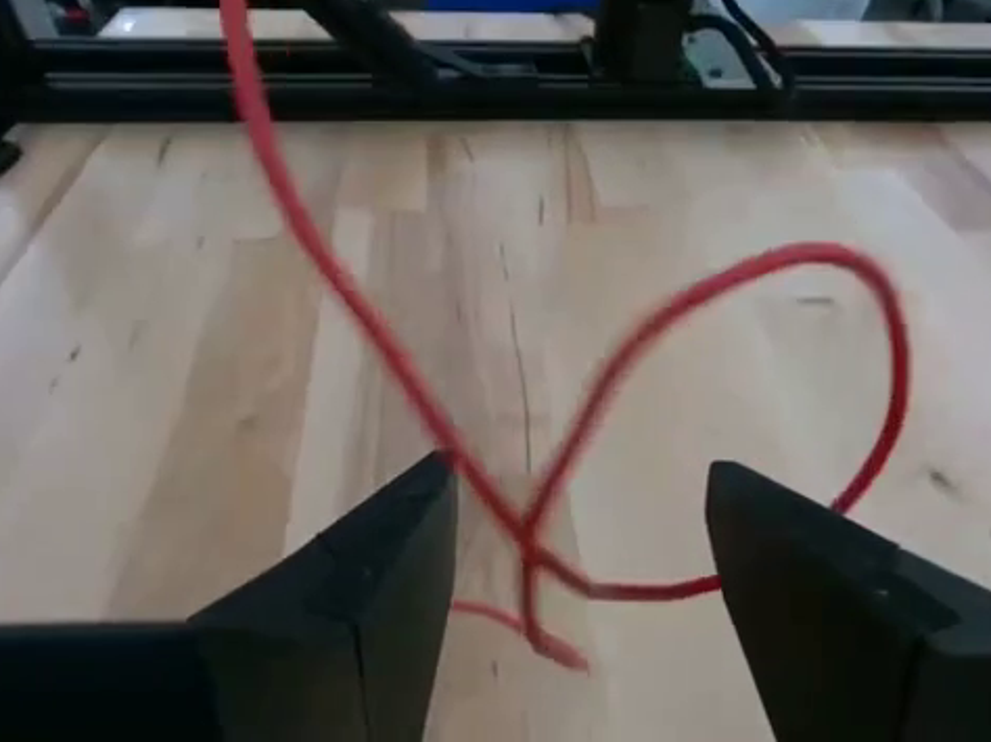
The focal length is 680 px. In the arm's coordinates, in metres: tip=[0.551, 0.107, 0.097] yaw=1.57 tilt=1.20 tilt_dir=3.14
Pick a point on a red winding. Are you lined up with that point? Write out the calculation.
Red winding: at (517, 521)
Going straight down, the gripper lands at: (564, 711)
Offset right in the image ≈ -0.012 m
Offset up in the image ≈ 0.054 m
Image right, in the arm's axes = (cos(yaw), sin(yaw)) = (cos(1.57), sin(1.57)) = (0.001, 1.000)
Image up, in the arm's axes = (-sin(yaw), cos(yaw)) = (-1.000, 0.001)
Move = offset right × image right + offset up × image up = -0.012 × (0.001, 1.000) + 0.054 × (-1.000, 0.001) = (-0.054, -0.012) m
Target = tip + move = (0.551, 0.107) + (-0.054, -0.012) = (0.497, 0.095) m
Length of the move = √((-0.054)² + (-0.012)²) = 0.055 m
Lined up (within 0.02 m)? 0.055 ≥ 0.02, so no
